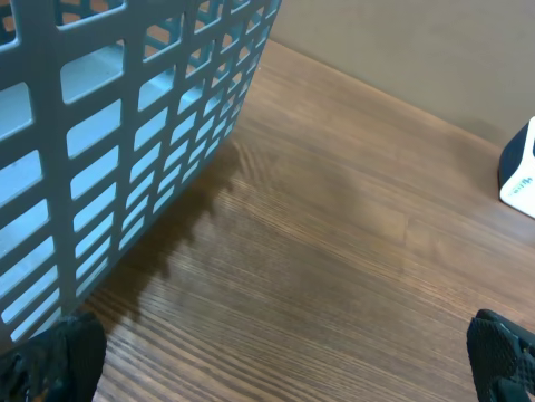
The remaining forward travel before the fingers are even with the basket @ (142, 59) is 6.7 cm.
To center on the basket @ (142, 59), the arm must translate left.
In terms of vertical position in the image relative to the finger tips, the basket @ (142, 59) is further up.
